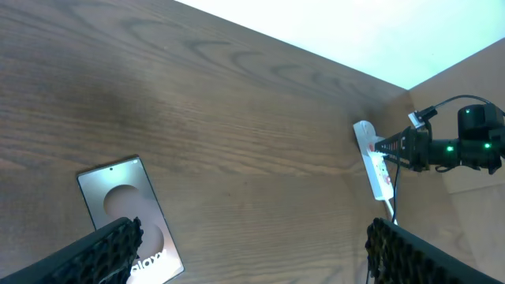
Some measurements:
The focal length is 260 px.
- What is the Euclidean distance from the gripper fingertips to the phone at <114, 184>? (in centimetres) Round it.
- Approximately 28 centimeters.
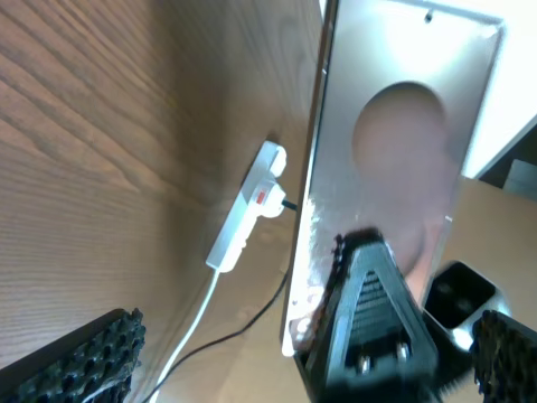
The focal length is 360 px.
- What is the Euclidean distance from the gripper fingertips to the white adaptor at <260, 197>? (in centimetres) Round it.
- Approximately 43 centimeters.
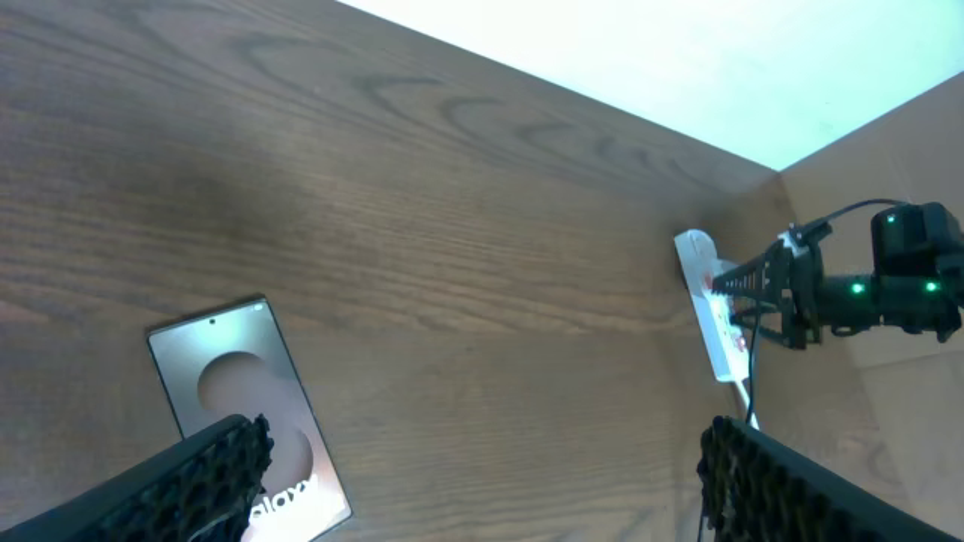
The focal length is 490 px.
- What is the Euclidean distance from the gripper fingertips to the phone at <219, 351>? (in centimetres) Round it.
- Approximately 28 centimeters.
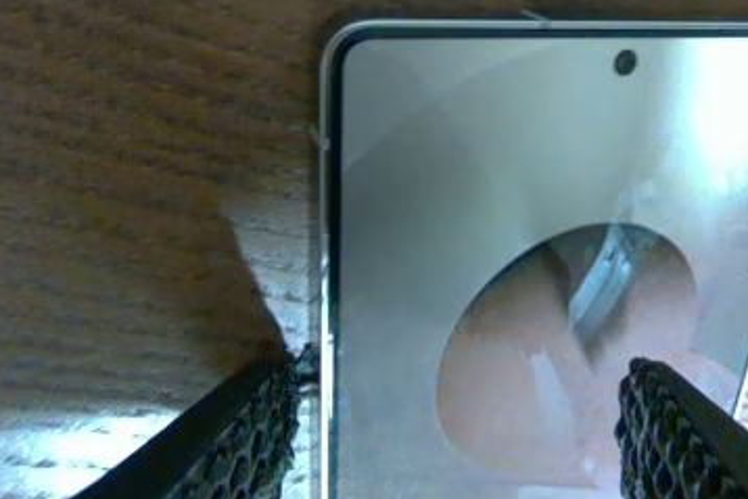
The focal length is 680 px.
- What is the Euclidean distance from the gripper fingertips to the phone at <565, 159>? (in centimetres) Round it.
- Approximately 4 centimeters.
